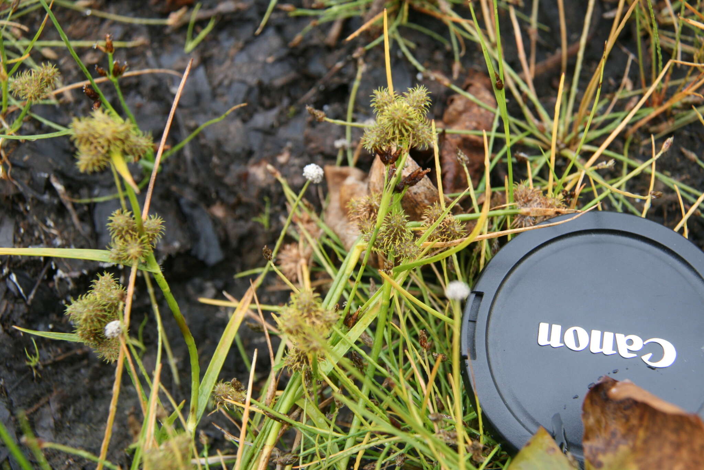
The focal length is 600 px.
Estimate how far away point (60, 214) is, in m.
0.179
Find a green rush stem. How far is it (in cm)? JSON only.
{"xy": [173, 311], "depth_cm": 13.2}
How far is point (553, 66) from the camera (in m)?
0.208
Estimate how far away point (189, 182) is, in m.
0.199
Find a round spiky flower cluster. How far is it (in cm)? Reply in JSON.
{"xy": [98, 315], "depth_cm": 12.8}
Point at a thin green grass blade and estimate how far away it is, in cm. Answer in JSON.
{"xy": [221, 353], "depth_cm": 14.6}
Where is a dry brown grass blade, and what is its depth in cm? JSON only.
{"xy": [508, 231], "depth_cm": 14.9}
